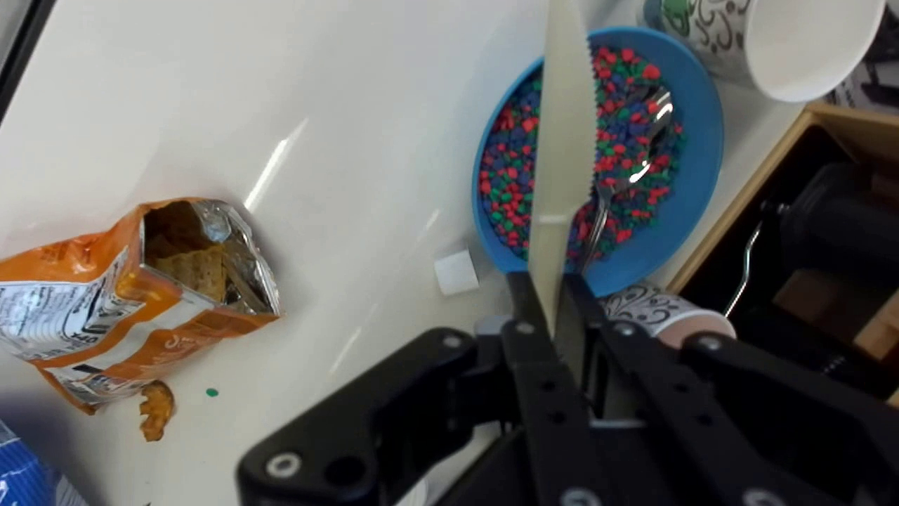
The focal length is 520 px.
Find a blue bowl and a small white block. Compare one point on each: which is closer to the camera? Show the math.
Blue bowl: pixel (701, 155), depth: about 32.1 cm
Small white block: pixel (456, 273), depth: about 37.5 cm
Comparison: 32.1 < 37.5
Closer to the camera: blue bowl
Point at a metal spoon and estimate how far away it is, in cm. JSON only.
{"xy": [600, 221], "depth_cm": 32.5}
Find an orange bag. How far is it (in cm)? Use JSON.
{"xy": [133, 302], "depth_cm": 25.5}
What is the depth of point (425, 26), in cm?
32.1
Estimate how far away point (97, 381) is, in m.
0.302
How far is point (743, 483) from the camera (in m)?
0.071
